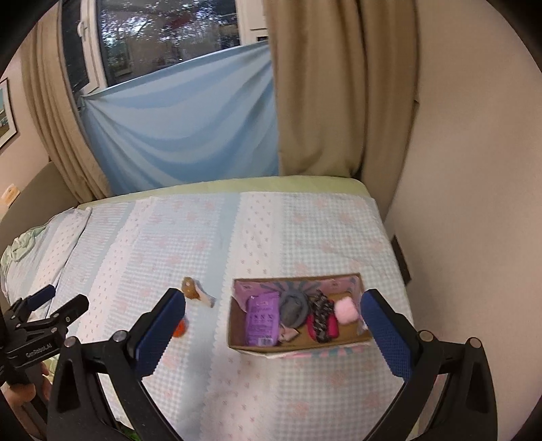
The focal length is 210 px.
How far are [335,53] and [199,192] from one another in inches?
30.64

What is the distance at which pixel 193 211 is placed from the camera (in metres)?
0.792

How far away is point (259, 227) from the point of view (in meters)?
0.706

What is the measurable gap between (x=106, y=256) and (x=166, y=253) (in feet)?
1.056

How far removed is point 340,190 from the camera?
81.4 centimetres

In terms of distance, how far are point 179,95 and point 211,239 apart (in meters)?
0.719

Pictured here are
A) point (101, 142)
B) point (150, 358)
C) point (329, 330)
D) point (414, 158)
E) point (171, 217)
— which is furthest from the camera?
point (101, 142)

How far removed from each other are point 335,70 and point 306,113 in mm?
215

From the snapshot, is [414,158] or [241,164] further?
[241,164]

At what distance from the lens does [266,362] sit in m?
0.417

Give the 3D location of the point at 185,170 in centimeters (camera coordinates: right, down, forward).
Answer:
(-48.5, -32.7, 108.3)

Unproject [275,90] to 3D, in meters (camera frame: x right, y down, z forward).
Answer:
(0.016, -0.522, 0.673)

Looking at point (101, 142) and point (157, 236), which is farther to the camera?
point (101, 142)

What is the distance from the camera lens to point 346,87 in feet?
1.827

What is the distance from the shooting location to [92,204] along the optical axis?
96.8 centimetres

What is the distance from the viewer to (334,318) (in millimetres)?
427

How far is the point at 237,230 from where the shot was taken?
70.4cm
